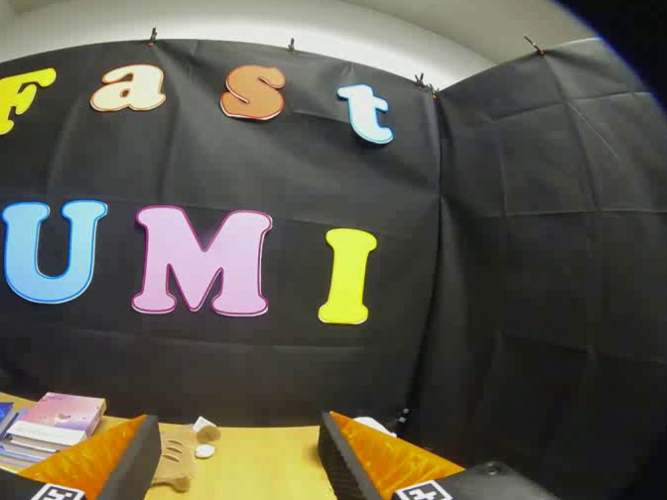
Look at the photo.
In this image, is pixel (407, 310) over 210 centimetres away from the camera? -> no
In this image, is pixel (222, 350) over 60 centimetres away from the camera? -> yes
In this image, is pixel (113, 352) over 100 centimetres away from the camera? -> no
